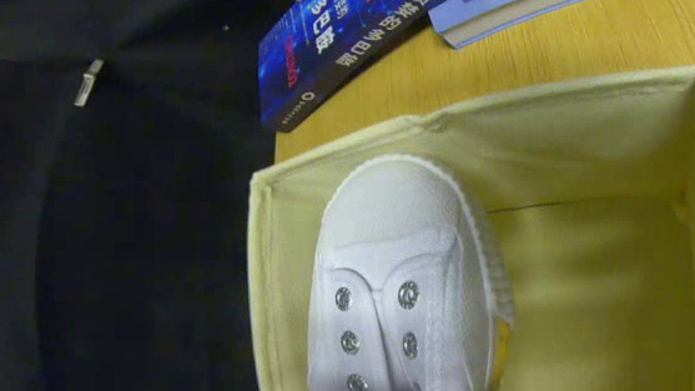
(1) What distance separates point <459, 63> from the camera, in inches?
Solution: Point <459, 63> sits 13.8 inches from the camera.
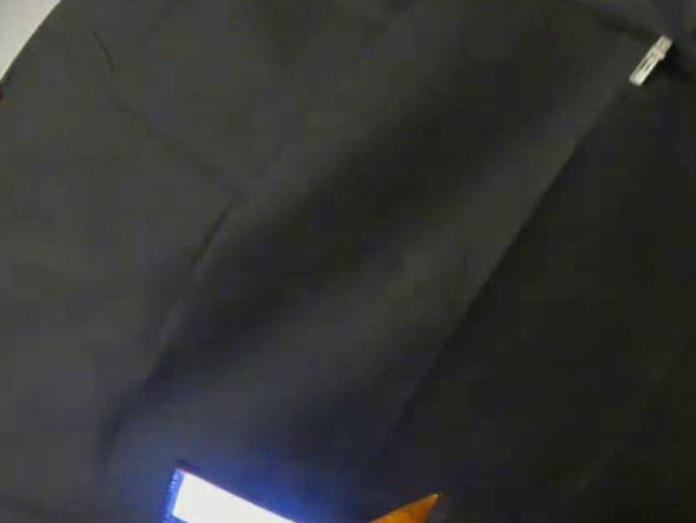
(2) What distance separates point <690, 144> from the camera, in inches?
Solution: Point <690, 144> sits 29.7 inches from the camera.
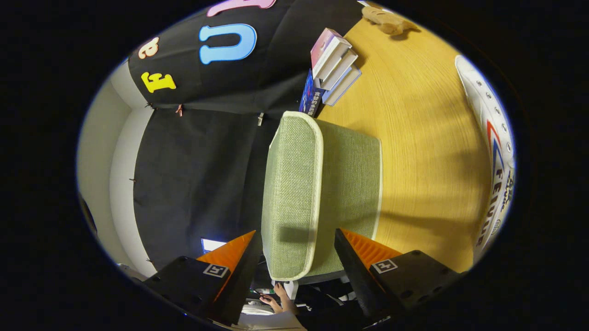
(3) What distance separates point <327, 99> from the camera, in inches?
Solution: Point <327, 99> sits 15.7 inches from the camera.
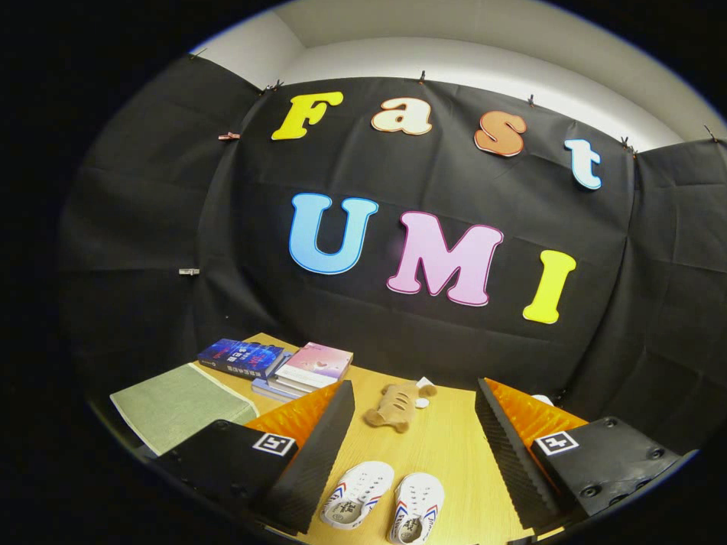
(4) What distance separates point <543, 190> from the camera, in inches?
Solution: Point <543, 190> sits 29.2 inches from the camera.
